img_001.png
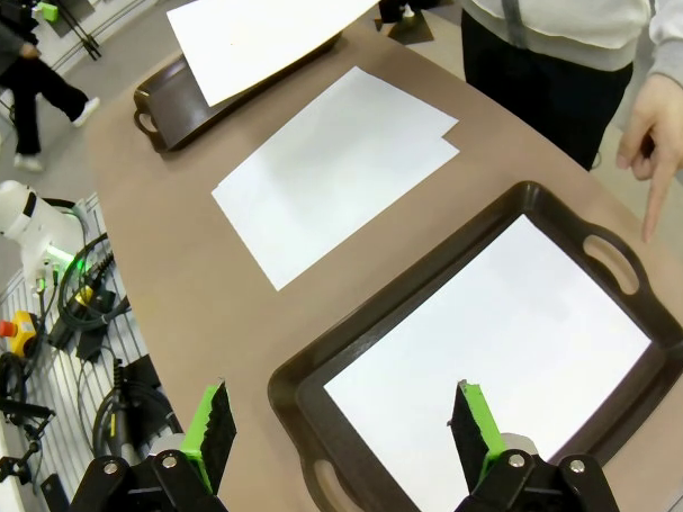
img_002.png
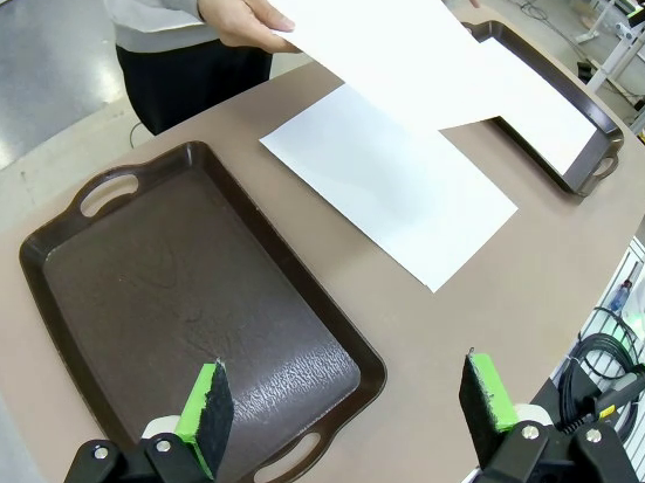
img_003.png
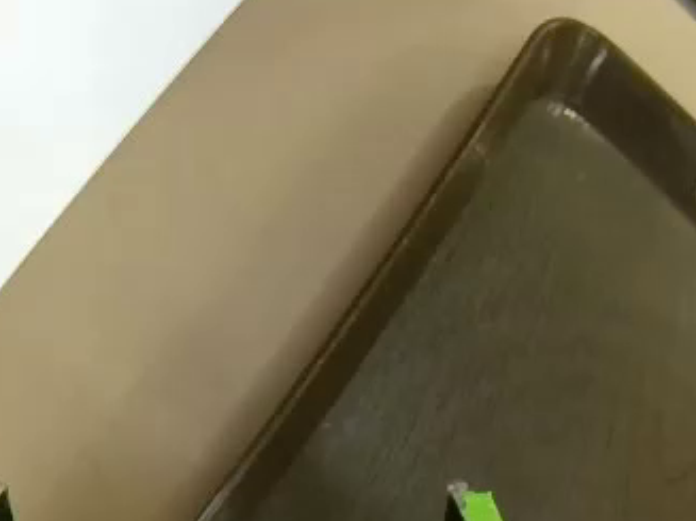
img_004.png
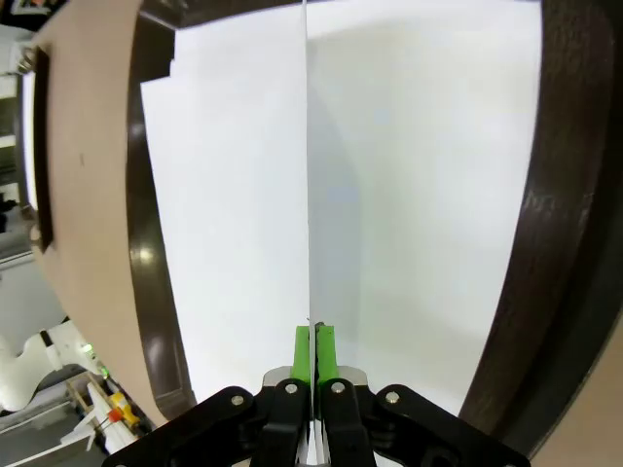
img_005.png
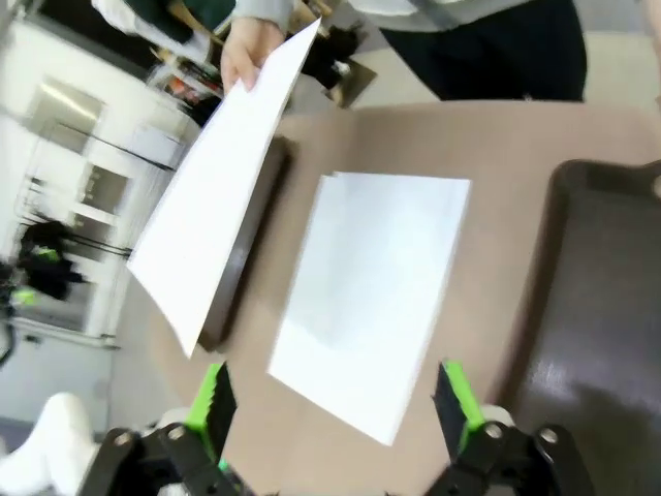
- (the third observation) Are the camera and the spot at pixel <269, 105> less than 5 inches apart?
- nope
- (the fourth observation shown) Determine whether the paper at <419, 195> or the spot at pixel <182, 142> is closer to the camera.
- the paper at <419, 195>
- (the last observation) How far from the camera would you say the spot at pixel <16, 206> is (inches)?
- 112.5 inches
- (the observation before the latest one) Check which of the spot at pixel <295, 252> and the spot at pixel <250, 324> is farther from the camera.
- the spot at pixel <250, 324>
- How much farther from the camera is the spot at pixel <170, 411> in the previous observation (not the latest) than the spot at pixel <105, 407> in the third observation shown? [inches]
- 2.8 inches
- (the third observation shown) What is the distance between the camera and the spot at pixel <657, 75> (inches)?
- 13.2 inches
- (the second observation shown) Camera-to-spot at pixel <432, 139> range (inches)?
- 24.9 inches
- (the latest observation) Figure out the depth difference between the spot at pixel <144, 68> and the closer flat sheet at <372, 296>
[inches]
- 121.2 inches
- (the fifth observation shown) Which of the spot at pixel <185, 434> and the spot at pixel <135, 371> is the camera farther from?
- the spot at pixel <135, 371>
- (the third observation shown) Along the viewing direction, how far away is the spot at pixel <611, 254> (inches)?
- 11.8 inches
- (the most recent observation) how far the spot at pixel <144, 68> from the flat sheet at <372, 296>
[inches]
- 173.6 inches
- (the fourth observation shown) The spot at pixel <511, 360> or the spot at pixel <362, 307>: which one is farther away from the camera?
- the spot at pixel <362, 307>
